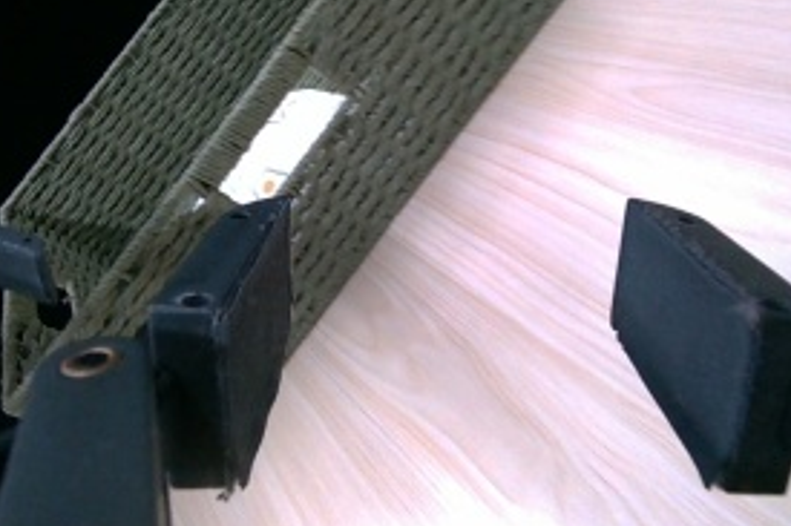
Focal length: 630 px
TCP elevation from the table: 17 cm.
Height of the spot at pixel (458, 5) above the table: 6 cm.
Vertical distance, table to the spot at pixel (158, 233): 12 cm.
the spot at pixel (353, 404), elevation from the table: 0 cm.
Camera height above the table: 24 cm.
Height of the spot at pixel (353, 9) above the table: 10 cm.
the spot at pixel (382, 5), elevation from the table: 9 cm.
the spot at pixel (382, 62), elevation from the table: 7 cm.
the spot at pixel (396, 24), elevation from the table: 8 cm.
